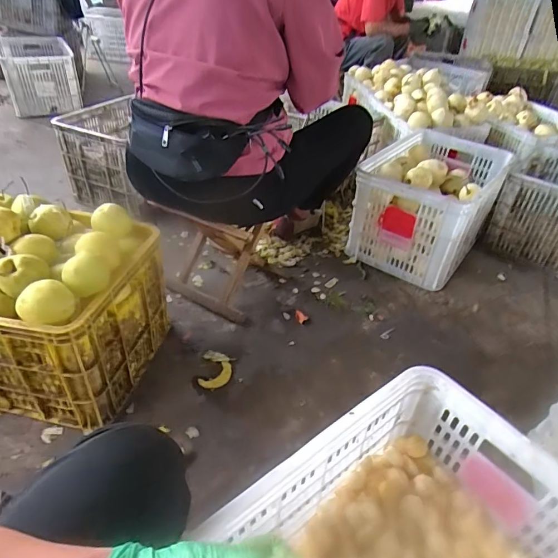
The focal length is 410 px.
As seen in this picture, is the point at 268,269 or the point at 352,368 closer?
the point at 352,368

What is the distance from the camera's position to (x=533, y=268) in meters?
1.471

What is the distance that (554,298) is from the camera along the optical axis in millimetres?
1341

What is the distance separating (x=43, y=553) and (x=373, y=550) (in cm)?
49.4

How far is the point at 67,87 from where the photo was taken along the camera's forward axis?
93.74 inches

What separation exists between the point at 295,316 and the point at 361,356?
21.6cm

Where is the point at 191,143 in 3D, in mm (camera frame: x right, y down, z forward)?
(-176, -271, 826)

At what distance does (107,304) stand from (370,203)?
86.4cm

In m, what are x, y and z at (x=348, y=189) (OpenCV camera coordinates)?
(0.305, -0.392, 1.799)

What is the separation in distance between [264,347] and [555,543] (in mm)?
687

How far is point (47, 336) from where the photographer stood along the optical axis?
0.692 meters

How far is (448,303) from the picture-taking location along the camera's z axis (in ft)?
4.167

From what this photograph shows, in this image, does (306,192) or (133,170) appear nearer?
(133,170)

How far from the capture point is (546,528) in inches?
22.39

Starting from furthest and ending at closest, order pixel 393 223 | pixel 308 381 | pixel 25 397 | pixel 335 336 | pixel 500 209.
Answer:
pixel 500 209 → pixel 393 223 → pixel 335 336 → pixel 308 381 → pixel 25 397

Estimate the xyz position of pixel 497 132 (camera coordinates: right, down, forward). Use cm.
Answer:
(95.0, -63.7, 179.6)

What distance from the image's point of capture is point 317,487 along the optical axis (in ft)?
1.978

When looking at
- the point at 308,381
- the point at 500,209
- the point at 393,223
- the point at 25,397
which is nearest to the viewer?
the point at 25,397

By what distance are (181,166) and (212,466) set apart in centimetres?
62.7

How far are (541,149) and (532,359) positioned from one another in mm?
939

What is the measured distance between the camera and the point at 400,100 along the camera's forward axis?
192.8cm

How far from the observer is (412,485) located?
2.150ft

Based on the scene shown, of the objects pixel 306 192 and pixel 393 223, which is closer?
pixel 306 192
